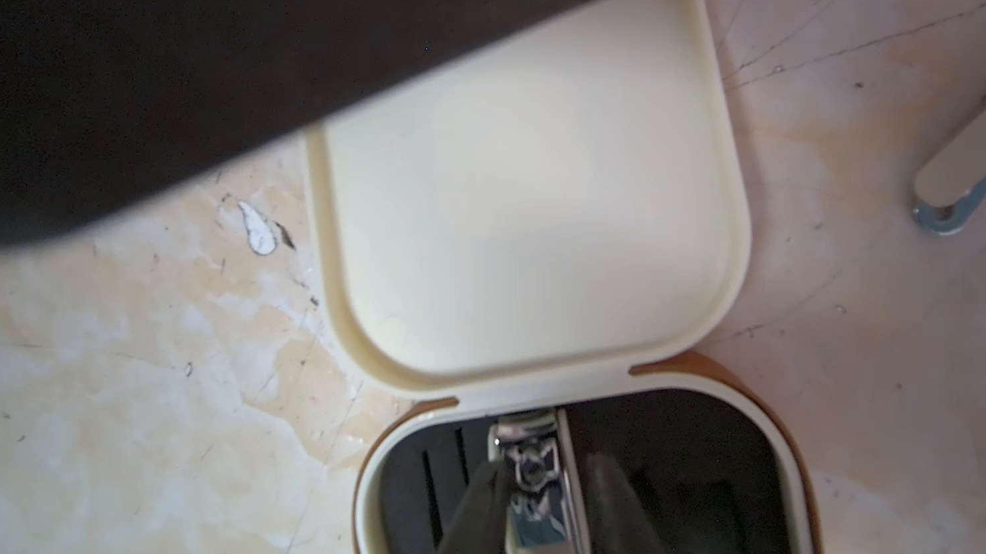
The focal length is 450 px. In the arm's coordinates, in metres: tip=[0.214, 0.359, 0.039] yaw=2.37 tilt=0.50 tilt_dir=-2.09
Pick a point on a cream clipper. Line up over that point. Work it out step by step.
Cream clipper: pixel (543, 542)
Spot straight below the gripper: (543, 495)
Offset right in the picture ≈ 0.001 m
Offset up in the picture ≈ -0.009 m
Picture right, in the arm's axes = (cos(yaw), sin(yaw)) = (cos(2.37), sin(2.37)) = (-0.717, 0.697)
Picture up, in the arm's axes = (-sin(yaw), cos(yaw)) = (-0.697, -0.717)
Move = offset right × picture right + offset up × picture up = 0.001 × (-0.717, 0.697) + (-0.009) × (-0.697, -0.717) = (0.006, 0.007) m
Target = tip + move = (0.214, 0.359) + (0.006, 0.007) = (0.220, 0.366) m
Length of the move = √(0.006² + 0.007²) = 0.009 m
Lined up already (within 0.02 m)? 0.009 < 0.02, so yes
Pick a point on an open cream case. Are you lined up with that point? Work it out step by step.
Open cream case: pixel (523, 183)
Spot straight below the gripper: (543, 495)
Offset right in the picture ≈ -0.008 m
Offset up in the picture ≈ 0.067 m
Picture right, in the arm's axes = (cos(yaw), sin(yaw)) = (cos(2.37), sin(2.37)) = (-0.717, 0.697)
Picture up, in the arm's axes = (-sin(yaw), cos(yaw)) = (-0.697, -0.717)
Move = offset right × picture right + offset up × picture up = -0.008 × (-0.717, 0.697) + 0.067 × (-0.697, -0.717) = (-0.041, -0.054) m
Target = tip + move = (0.214, 0.359) + (-0.041, -0.054) = (0.173, 0.305) m
Length of the move = √((-0.041)² + (-0.054)²) = 0.068 m
Lined up (within 0.02 m)? 0.068 ≥ 0.02, so no
